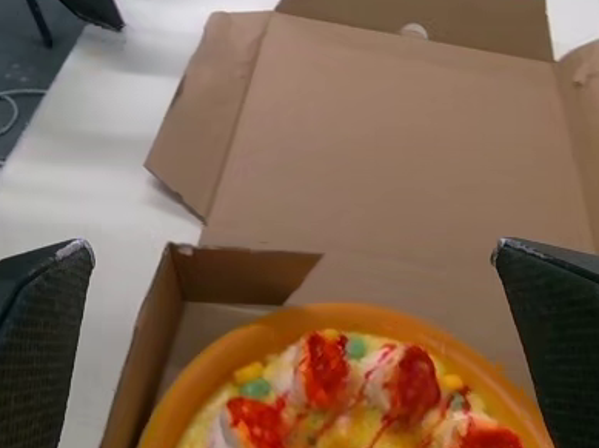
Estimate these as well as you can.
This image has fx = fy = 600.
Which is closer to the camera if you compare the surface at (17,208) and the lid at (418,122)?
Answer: surface at (17,208)
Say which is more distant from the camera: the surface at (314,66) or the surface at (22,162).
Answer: surface at (314,66)
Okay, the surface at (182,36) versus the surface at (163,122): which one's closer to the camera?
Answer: surface at (163,122)
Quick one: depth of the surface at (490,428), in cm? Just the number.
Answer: 22.5
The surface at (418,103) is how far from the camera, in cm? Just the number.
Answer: 38.5
